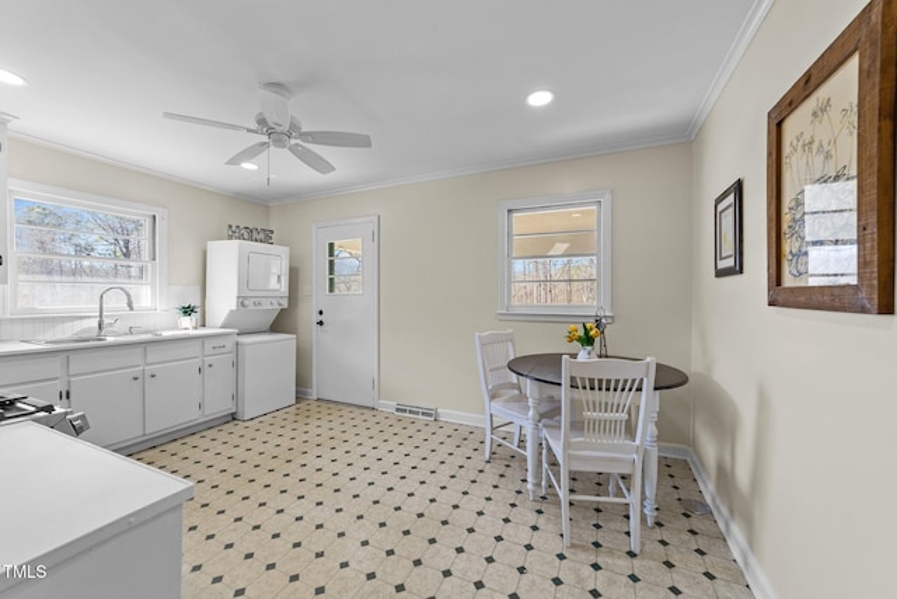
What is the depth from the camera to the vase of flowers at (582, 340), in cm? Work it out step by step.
Edges: (583, 322), (583, 359)
Physical span across the line of sight ≈ 24.8 cm
Span in pixels = 359 - 322 = 37 px
Focal length ≈ 380 px
Depth = focal length * physical span / span in pixels = 380 * 24.8 / 37 = 254.7 cm
